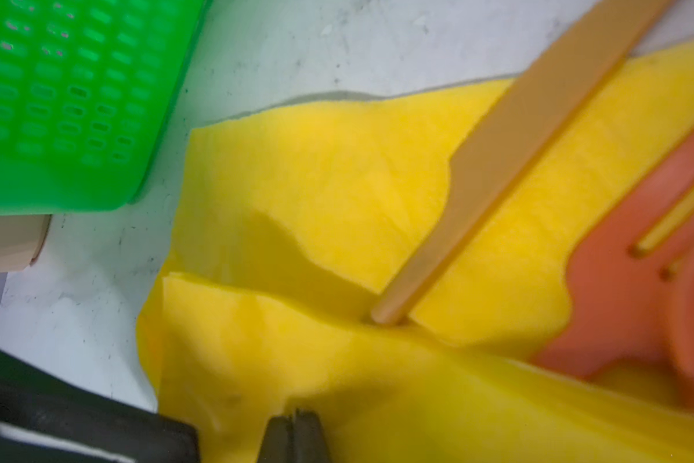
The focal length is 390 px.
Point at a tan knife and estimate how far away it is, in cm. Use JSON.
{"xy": [542, 99], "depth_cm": 7.3}
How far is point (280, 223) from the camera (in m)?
0.118
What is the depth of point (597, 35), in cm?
6.9
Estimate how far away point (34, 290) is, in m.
0.343
